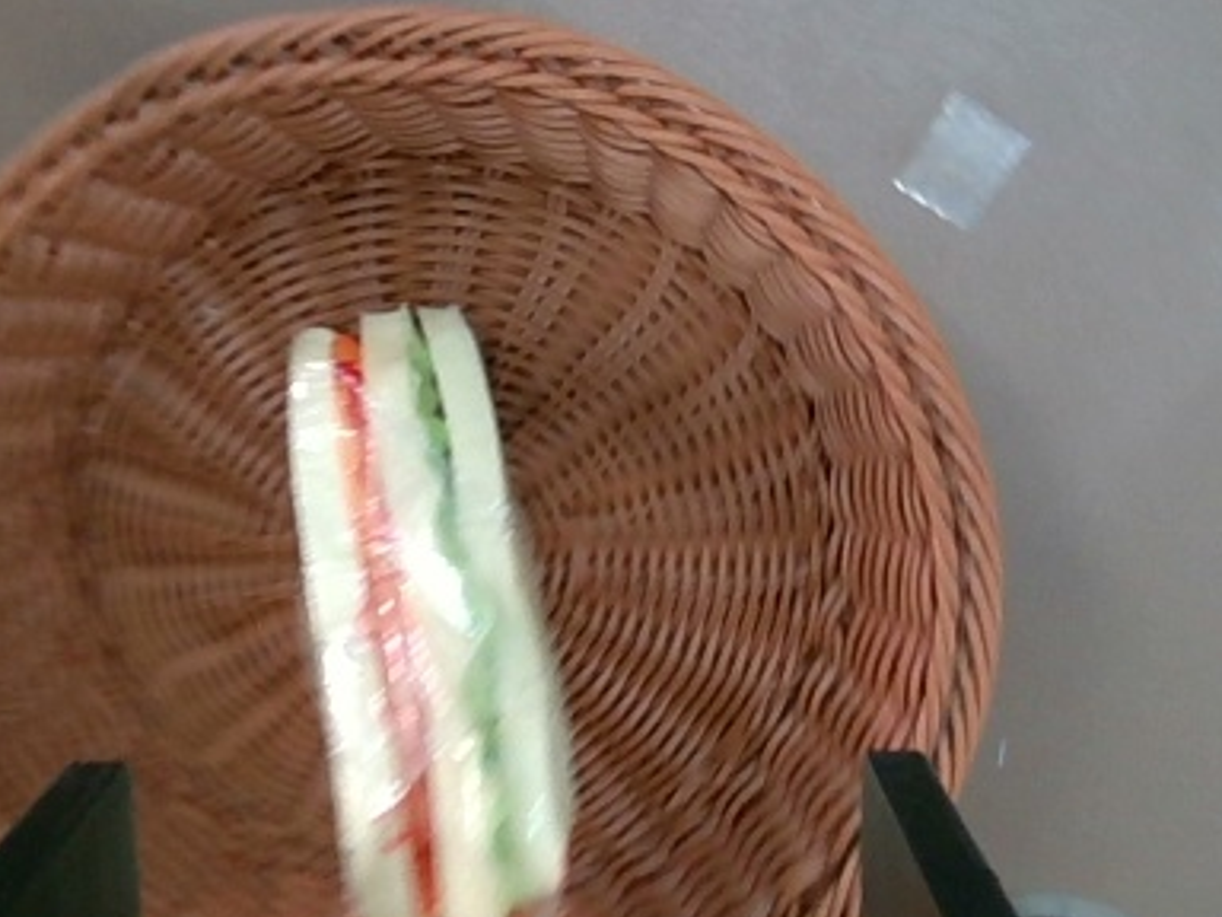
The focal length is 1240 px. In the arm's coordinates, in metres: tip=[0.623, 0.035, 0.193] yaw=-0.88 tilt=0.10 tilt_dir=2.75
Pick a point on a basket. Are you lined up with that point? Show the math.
Basket: at (765, 466)
Spot straight below the gripper: (591, 375)
Offset right in the picture ≈ 0.046 m
Offset up in the picture ≈ -0.024 m
Picture right, in the arm's axes = (cos(yaw), sin(yaw)) = (cos(-0.88), sin(-0.88)) = (0.637, -0.771)
Picture up, in the arm's axes = (-sin(yaw), cos(yaw)) = (0.771, 0.637)
Move = offset right × picture right + offset up × picture up = 0.046 × (0.637, -0.771) + (-0.024) × (0.771, 0.637) = (0.011, -0.051) m
New position = tip + move = (0.623, 0.035) + (0.011, -0.051) = (0.634, -0.016) m
Distance to move = √(0.011² + (-0.051)²) = 0.052 m
Lined up (within 0.02 m)? 0.052 ≥ 0.02, so no
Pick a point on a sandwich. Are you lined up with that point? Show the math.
Sandwich: at (421, 622)
Spot straight below the gripper: (591, 375)
Offset right in the picture ≈ -0.033 m
Offset up in the picture ≈ -0.038 m
Picture right, in the arm's axes = (cos(yaw), sin(yaw)) = (cos(-0.88), sin(-0.88)) = (0.637, -0.771)
Picture up, in the arm's axes = (-sin(yaw), cos(yaw)) = (0.771, 0.637)
Move = offset right × picture right + offset up × picture up = -0.033 × (0.637, -0.771) + (-0.038) × (0.771, 0.637) = (-0.050, 0.001) m
New position = tip + move = (0.623, 0.035) + (-0.050, 0.001) = (0.573, 0.036) m
Distance to move = √((-0.050)² + 0.001²) = 0.050 m
Lined up (within 0.02 m)? 0.050 ≥ 0.02, so no
